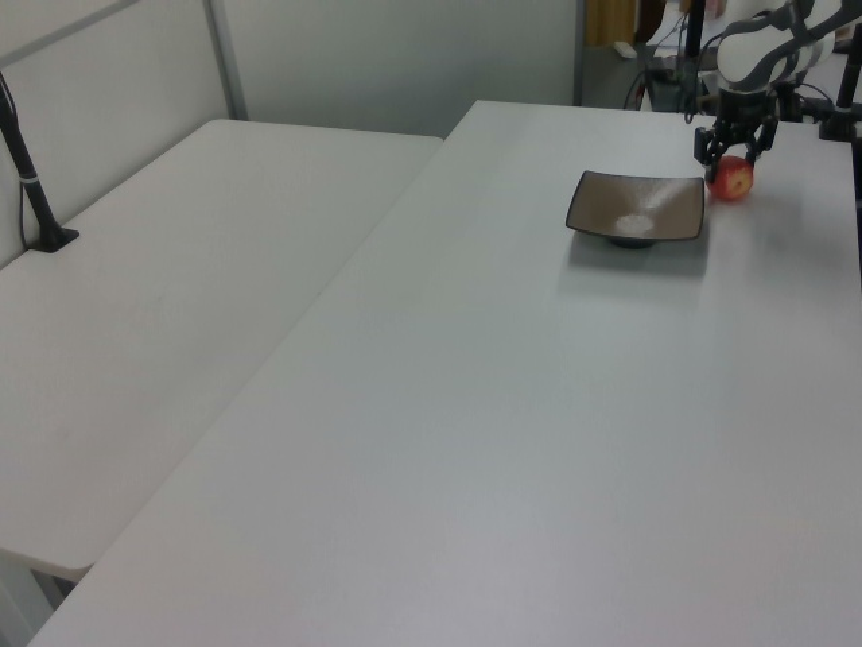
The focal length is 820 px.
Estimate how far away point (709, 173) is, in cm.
144.1
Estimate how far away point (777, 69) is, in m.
1.167
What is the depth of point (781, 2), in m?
1.207
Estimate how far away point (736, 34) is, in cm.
117.1
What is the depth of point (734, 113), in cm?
135.2
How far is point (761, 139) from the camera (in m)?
1.440
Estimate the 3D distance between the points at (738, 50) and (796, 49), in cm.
8.5
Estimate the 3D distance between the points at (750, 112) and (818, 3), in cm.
30.0
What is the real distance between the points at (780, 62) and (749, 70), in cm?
4.1
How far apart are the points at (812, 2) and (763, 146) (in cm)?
39.6
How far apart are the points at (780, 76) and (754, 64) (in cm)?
6.0
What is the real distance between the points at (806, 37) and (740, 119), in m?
0.273
